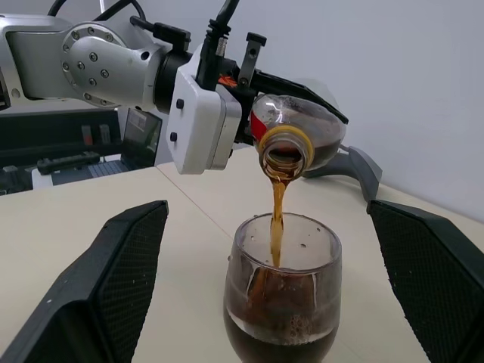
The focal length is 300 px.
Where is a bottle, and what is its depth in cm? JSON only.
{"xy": [298, 135], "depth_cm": 16.4}
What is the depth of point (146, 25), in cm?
21.7
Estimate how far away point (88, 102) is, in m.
0.22
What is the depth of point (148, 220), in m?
0.08
